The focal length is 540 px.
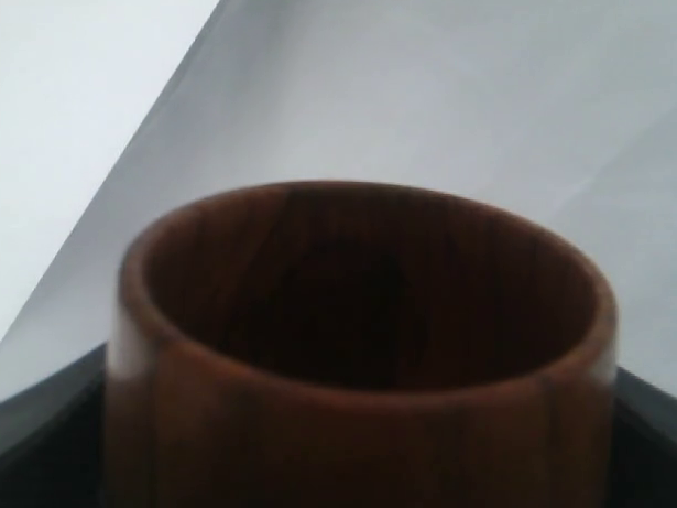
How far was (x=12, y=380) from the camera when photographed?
443 millimetres

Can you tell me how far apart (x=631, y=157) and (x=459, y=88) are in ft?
0.330

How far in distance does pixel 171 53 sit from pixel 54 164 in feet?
0.293

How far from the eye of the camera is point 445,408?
59 millimetres

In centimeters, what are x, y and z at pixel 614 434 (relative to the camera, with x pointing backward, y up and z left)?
(-8.1, -2.6, -4.0)

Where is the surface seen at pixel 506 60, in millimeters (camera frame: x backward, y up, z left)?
(-309, 111, -96)

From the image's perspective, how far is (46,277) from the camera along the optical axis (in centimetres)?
41.9

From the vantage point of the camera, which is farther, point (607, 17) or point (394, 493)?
point (607, 17)

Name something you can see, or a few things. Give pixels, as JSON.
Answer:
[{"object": "close wooden cup", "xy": [358, 364]}]

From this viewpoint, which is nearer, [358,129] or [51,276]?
[358,129]

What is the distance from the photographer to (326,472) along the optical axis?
5.9 cm

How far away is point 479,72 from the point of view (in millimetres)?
315

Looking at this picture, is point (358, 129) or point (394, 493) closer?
point (394, 493)

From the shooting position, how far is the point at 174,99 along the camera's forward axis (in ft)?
1.269

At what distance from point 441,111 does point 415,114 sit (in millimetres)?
16

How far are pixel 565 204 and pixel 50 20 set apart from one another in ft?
0.887

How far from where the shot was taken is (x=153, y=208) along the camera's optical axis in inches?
15.85

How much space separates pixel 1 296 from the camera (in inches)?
14.19
